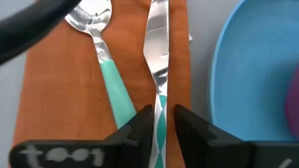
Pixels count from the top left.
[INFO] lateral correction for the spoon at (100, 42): left
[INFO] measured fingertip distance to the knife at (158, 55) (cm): 4
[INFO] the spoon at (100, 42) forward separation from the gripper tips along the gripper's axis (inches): 1
